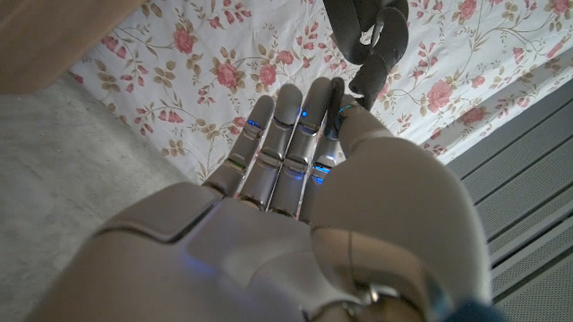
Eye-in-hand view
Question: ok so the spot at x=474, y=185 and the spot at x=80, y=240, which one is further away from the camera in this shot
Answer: The spot at x=474, y=185.

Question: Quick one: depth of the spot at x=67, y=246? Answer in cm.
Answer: 34.3 centimetres.

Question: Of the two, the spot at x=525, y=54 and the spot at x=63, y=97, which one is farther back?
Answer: The spot at x=525, y=54.

